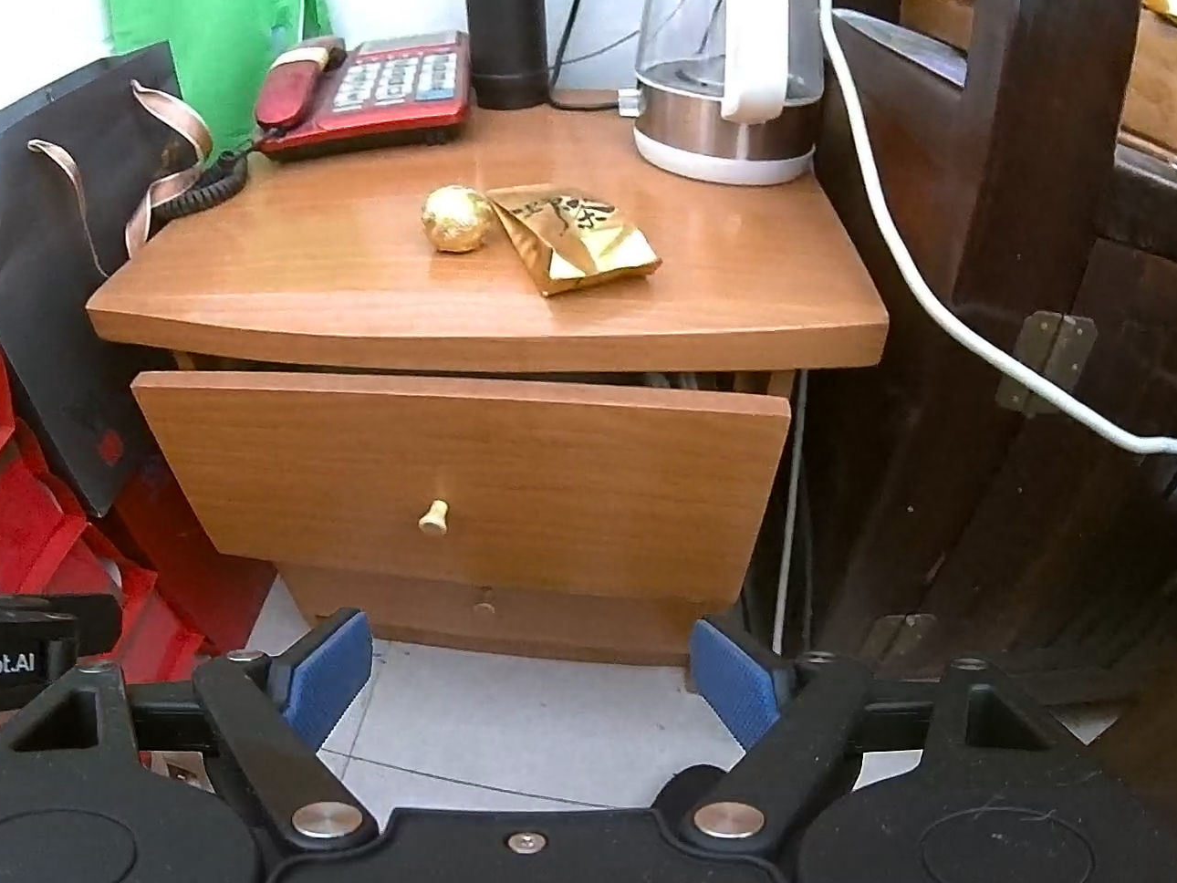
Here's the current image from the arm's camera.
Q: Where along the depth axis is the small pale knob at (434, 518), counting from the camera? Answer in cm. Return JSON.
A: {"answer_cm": 37.3}
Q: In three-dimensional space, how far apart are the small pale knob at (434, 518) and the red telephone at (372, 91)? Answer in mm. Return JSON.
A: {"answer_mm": 361}
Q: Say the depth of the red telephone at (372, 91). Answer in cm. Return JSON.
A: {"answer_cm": 49.1}
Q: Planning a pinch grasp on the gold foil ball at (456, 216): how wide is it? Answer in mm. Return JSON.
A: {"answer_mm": 38}
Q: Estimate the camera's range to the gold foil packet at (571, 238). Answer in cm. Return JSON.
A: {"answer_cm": 32.8}
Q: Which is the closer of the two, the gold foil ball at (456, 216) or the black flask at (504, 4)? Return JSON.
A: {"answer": "gold foil ball"}
